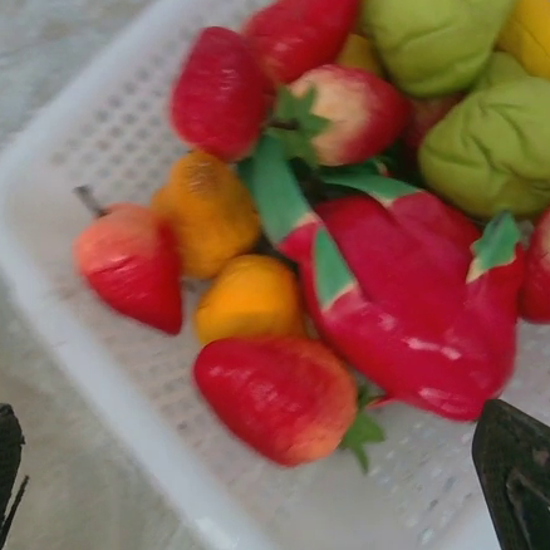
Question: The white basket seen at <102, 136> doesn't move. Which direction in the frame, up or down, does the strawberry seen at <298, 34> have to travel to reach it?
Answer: down

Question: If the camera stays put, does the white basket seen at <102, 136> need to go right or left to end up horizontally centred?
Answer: right

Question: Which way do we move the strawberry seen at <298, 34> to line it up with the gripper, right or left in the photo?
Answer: left

